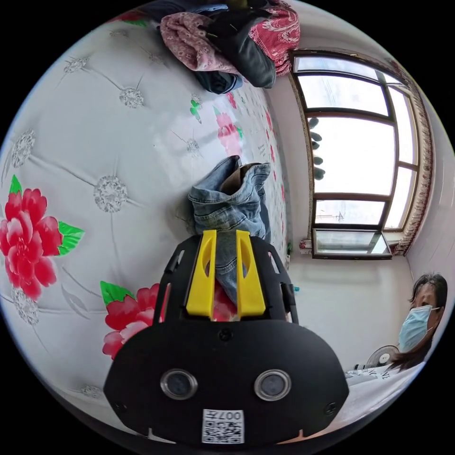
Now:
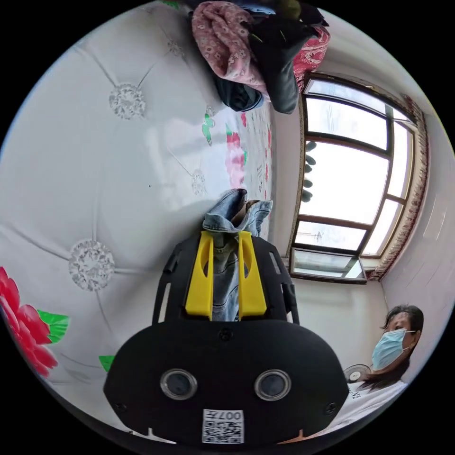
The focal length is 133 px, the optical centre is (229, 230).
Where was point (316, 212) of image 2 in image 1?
[332, 189]
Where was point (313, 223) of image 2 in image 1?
[330, 200]
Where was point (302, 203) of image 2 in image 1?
[316, 181]
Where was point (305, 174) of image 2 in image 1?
[314, 151]
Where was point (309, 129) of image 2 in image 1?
[308, 106]
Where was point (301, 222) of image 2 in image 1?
[318, 202]
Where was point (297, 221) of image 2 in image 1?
[314, 200]
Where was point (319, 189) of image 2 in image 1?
[331, 165]
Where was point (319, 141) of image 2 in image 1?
[320, 116]
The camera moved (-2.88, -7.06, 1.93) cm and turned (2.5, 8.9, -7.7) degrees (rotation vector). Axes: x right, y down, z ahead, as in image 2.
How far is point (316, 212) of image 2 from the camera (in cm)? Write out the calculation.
In image 1: (332, 189)
Lens distortion: too large to triangulate
Estimated depth ≈ 189.9 cm
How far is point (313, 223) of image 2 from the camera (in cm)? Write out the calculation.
In image 1: (330, 200)
Lens distortion: too large to triangulate
Estimated depth ≈ 200.7 cm
